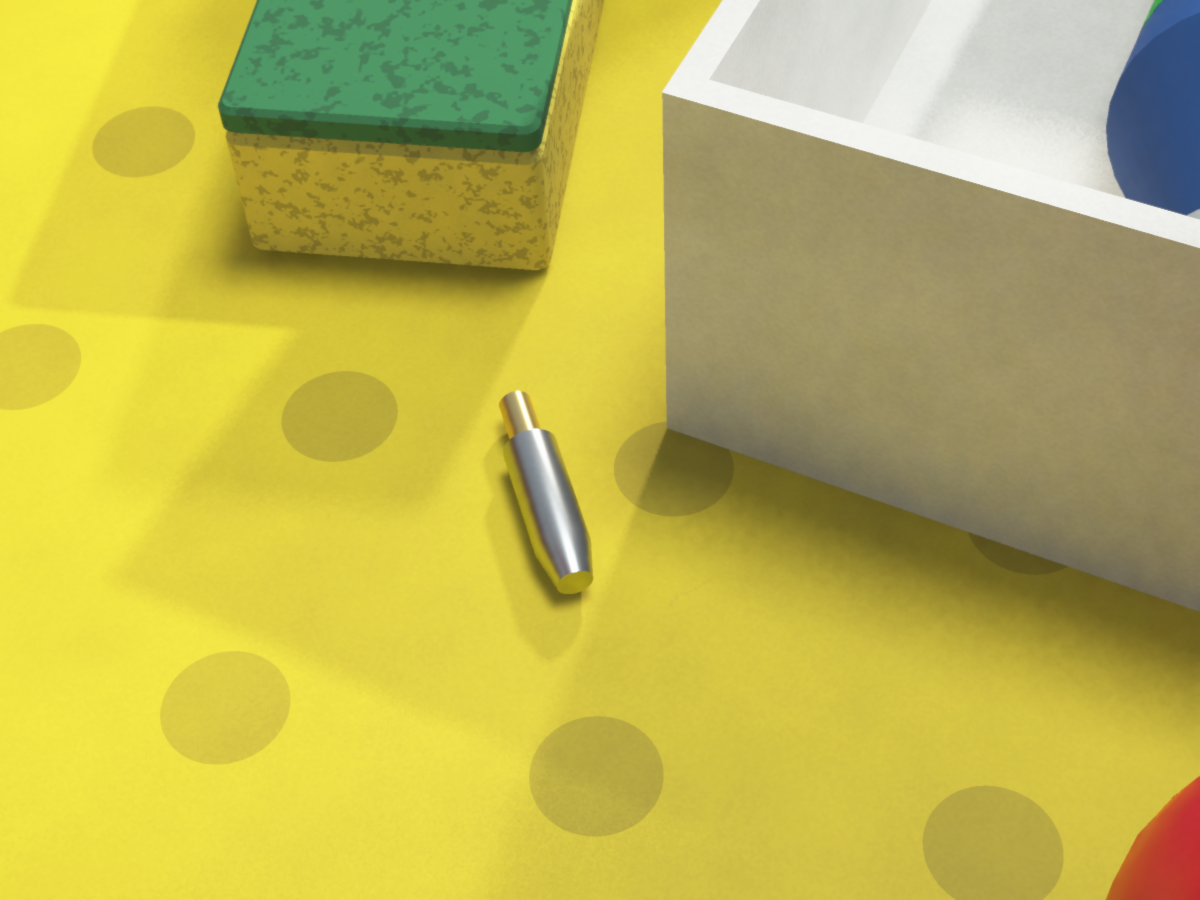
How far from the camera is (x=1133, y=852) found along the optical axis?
231 millimetres

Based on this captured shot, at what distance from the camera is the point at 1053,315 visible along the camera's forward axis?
0.264 meters

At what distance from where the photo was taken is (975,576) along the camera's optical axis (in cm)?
30.4

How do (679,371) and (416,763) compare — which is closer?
(416,763)

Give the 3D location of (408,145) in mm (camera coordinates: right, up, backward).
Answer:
(-33, 52, -327)

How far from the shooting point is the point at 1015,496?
11.71 inches

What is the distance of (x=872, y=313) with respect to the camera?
0.920 feet

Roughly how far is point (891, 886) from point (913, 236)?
0.092 metres

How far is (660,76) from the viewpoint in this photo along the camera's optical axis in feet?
1.246

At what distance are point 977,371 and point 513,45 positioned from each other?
0.106 metres

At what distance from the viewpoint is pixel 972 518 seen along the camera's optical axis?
0.306 metres

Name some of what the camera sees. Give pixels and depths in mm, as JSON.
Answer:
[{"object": "plug", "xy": [546, 497], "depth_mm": 306}]

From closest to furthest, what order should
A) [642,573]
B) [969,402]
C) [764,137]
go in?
[764,137] < [969,402] < [642,573]

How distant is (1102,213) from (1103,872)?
9.4 cm

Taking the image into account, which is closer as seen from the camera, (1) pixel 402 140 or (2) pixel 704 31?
(2) pixel 704 31

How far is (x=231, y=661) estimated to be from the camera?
300 millimetres

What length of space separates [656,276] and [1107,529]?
0.097 m

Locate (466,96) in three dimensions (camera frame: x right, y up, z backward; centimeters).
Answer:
(-2.3, 6.0, -32.5)
